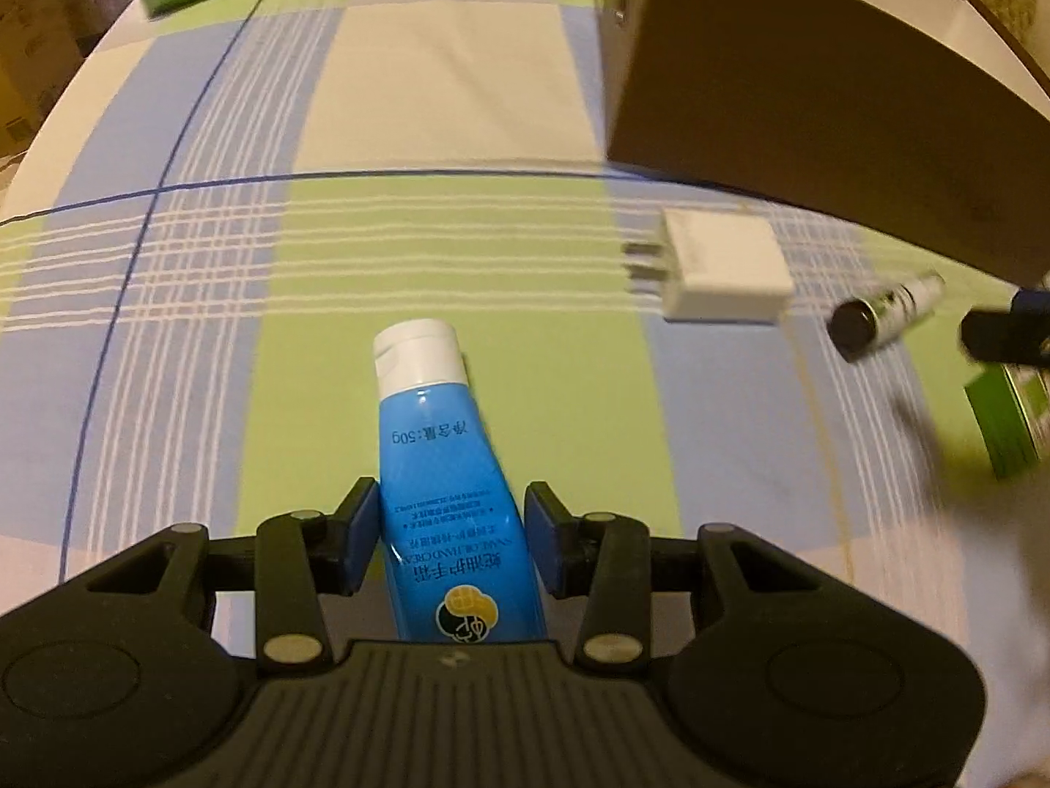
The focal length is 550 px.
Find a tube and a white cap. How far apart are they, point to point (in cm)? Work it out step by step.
Tube: at (461, 580), depth ≈ 13.1 cm
White cap: at (412, 352), depth ≈ 16.4 cm
Difference in the image plane ≈ 6.0 cm
Depth difference = 16.4 - 13.1 = 3.3 cm
Straight-line distance = sqrt(difference in the image plane^2 + depth difference^2) = sqrt(6.0^2 + 3.3^2) = 6.8 cm
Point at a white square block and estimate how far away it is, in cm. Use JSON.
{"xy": [725, 265], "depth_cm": 18.5}
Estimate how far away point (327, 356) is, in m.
0.20
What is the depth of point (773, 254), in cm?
18.7
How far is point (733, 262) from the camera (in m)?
0.18
